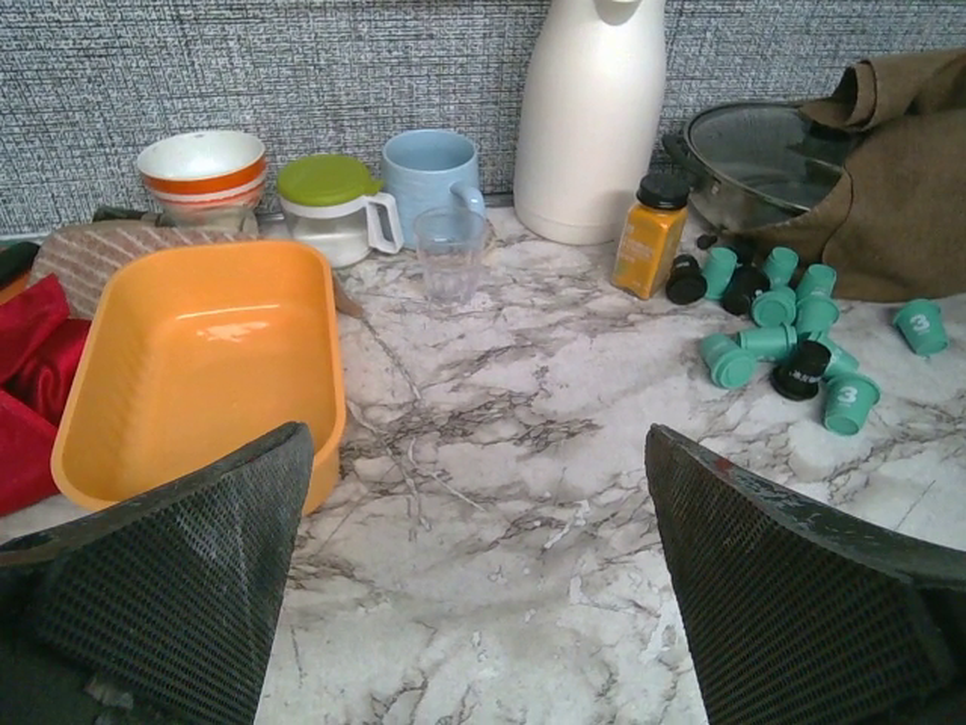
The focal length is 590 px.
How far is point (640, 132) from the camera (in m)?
0.545
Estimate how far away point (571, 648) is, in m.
0.332
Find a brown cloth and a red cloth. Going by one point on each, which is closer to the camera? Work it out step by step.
Brown cloth: pixel (891, 225), depth ≈ 51.0 cm
Red cloth: pixel (41, 343), depth ≈ 43.1 cm
Depths: 43.1 < 51.0
Closer: red cloth
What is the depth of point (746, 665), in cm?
9.2
